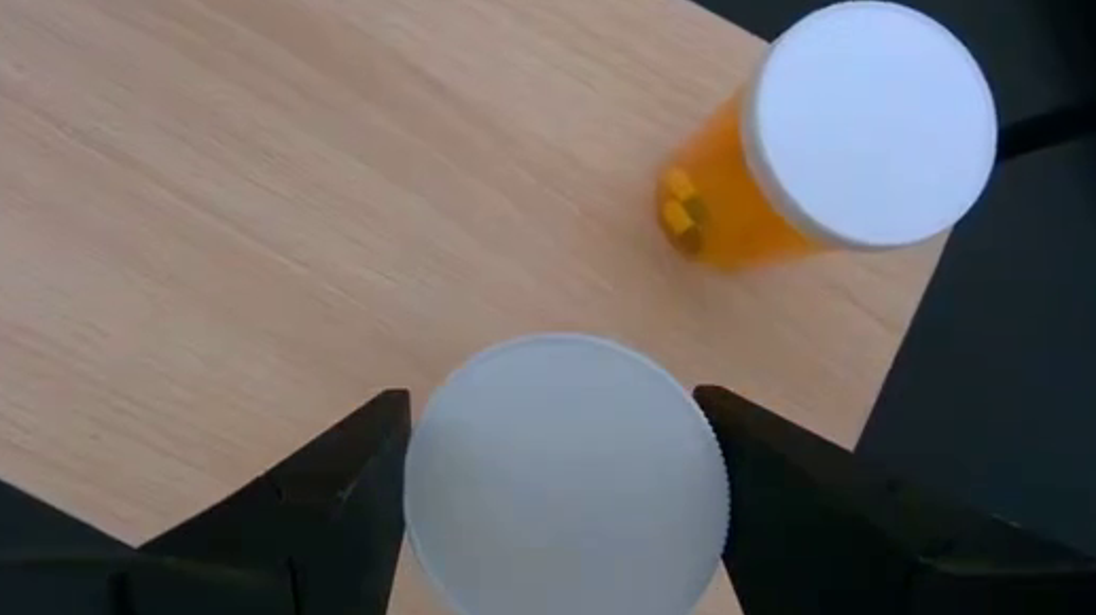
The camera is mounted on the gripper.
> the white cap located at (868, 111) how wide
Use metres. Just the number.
0.043
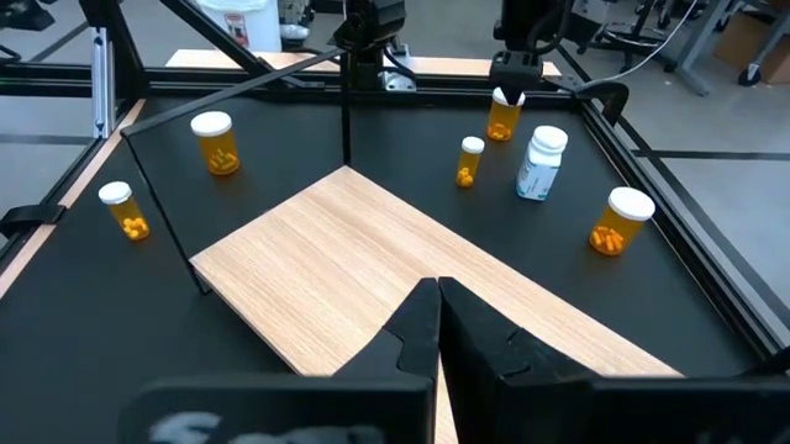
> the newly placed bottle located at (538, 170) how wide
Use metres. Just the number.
0.040
